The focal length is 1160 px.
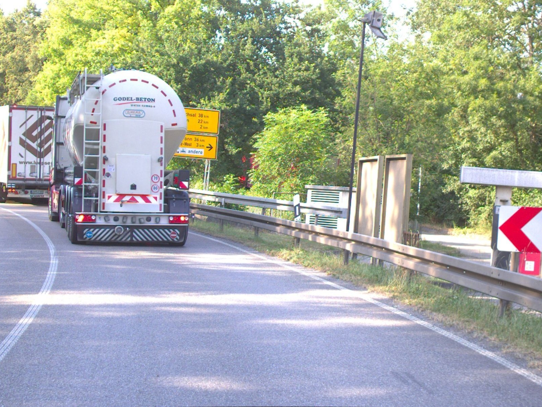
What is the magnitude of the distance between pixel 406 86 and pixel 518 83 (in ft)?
33.1

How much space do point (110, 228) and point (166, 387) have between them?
1620cm

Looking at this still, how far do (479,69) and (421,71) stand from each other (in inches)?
351

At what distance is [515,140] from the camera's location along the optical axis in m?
54.0

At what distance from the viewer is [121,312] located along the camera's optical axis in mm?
12808

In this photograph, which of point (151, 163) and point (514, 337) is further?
point (151, 163)

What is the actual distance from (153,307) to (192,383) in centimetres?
484

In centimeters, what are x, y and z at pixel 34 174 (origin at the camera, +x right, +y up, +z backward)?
(-941, 114, -4602)

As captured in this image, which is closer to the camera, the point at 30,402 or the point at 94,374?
the point at 30,402

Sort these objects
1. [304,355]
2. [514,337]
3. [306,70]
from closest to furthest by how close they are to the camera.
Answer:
[304,355] → [514,337] → [306,70]

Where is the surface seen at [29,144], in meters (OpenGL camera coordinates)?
(-9.58, 2.33, -46.09)

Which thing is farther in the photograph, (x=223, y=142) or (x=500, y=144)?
(x=500, y=144)

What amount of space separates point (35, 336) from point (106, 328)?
0.83 meters

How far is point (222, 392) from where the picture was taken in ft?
26.9

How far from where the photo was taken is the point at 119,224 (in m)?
24.3

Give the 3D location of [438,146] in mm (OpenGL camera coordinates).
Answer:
(5400, 1830, -37527)

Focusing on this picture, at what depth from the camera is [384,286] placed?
16303 millimetres

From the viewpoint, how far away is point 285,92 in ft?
178

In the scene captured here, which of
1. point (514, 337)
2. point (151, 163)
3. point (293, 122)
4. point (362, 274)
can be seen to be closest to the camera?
point (514, 337)

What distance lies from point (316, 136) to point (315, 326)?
1303 inches

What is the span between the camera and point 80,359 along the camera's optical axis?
9.54 meters

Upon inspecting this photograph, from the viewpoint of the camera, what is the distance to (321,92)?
5529 centimetres

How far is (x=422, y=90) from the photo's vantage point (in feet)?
133
